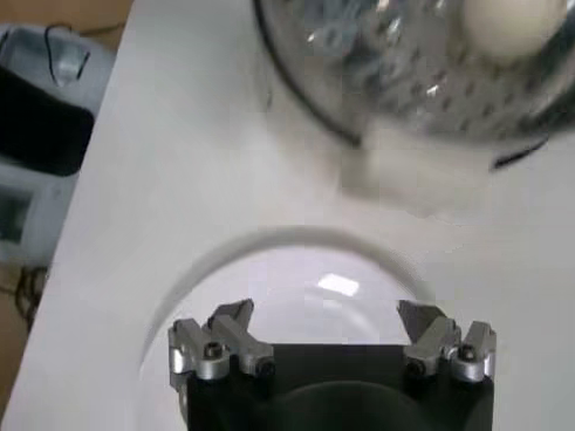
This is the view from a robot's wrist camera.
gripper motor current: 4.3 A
[request] How far apart are the plate seen at (282, 275) and the spot at (148, 129) in real space, point to point? (in mm) No need to be exact. Answer in JSON.
[reply] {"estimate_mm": 196}
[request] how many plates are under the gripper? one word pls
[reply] One
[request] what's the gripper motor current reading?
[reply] The gripper motor current is 4.3 A.
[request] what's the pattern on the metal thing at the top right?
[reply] It's dotted all over with small round holes, like a colander.
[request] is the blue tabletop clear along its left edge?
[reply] The tabletop is actually white, not blue, and its left edge looks clear.
